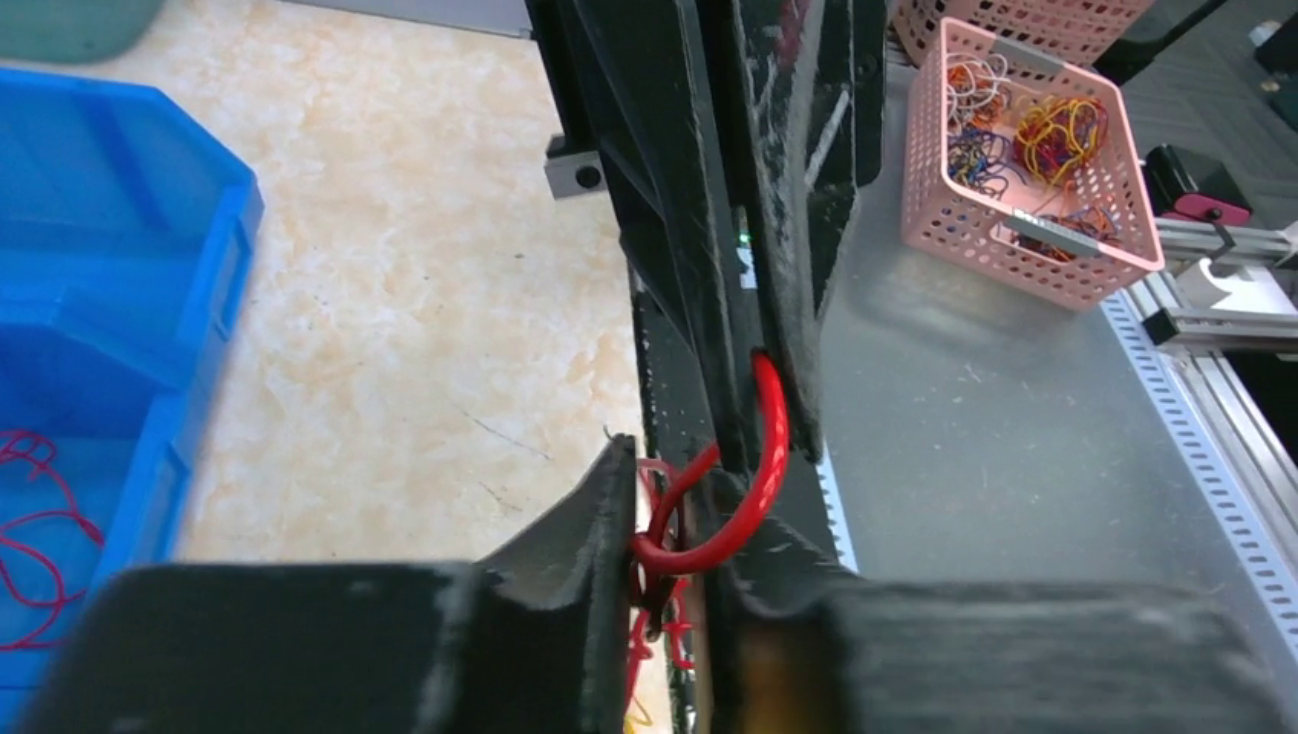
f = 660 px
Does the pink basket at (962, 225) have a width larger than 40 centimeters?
No.
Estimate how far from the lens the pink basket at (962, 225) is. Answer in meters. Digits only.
0.578
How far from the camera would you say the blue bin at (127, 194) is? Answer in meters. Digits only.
0.413
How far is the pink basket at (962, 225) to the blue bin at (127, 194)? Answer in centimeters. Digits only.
62.4
